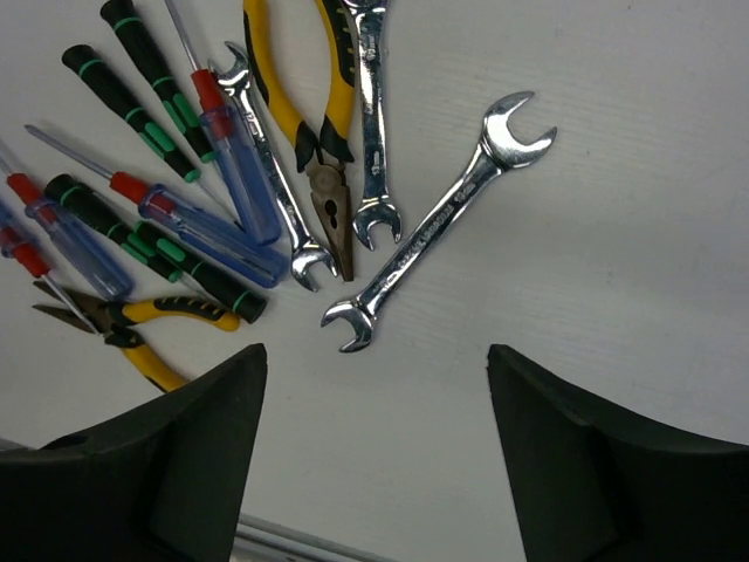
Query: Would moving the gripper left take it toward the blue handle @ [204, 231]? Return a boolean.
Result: true
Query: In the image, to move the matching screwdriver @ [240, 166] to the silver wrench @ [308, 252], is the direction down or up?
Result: down
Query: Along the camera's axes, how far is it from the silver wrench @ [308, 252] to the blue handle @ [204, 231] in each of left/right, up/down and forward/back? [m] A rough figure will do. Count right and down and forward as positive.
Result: -0.06, -0.01, 0.00
